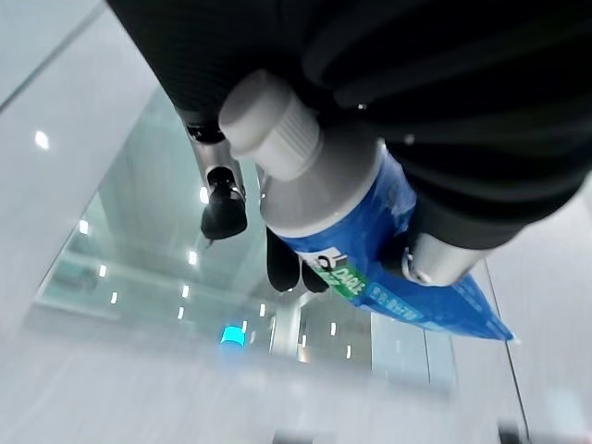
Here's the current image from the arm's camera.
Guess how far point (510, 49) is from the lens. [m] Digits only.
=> 0.043
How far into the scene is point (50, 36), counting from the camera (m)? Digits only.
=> 0.569
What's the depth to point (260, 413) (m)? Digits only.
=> 0.456
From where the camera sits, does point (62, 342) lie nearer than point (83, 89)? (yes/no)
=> Yes.
